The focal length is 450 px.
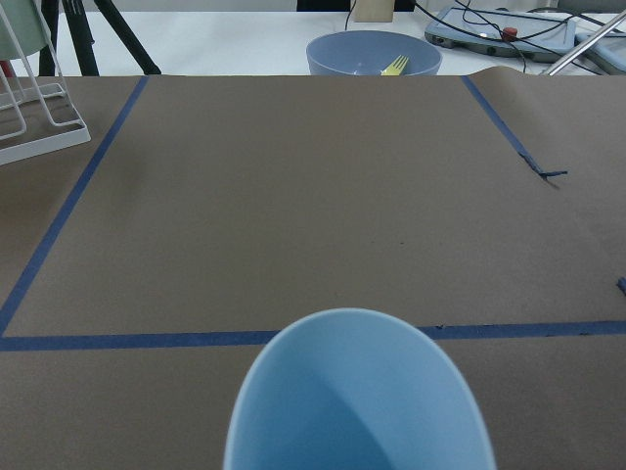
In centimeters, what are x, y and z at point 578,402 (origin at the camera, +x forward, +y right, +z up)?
(24.2, 14.2, -8.8)

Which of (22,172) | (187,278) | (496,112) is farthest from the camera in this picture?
(496,112)

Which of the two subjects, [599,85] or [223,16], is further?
[223,16]

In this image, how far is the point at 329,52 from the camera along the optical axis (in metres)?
0.705

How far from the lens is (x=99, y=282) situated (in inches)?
11.87

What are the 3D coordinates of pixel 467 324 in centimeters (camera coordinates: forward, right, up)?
(28.0, 9.4, -5.3)

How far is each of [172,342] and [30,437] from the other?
0.265ft

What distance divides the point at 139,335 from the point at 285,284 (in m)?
0.094

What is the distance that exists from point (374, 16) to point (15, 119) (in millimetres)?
862

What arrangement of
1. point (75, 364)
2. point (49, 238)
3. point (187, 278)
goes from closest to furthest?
point (75, 364) → point (187, 278) → point (49, 238)

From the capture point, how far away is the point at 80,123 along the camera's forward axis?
1.460 feet

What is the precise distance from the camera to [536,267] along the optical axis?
0.319 m

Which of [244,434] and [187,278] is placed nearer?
[244,434]

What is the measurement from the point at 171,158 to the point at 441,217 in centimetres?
24.5

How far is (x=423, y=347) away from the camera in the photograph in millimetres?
166

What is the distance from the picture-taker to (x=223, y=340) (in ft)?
0.880

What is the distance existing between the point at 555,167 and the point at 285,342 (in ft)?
1.170

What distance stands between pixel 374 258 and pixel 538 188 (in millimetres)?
175

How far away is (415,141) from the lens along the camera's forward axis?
0.449 metres

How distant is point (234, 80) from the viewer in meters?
0.551

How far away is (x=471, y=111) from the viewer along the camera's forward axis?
19.74 inches

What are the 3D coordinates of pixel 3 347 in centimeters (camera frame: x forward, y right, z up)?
(26.2, -17.9, -6.3)

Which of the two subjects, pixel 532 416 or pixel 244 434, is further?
pixel 532 416
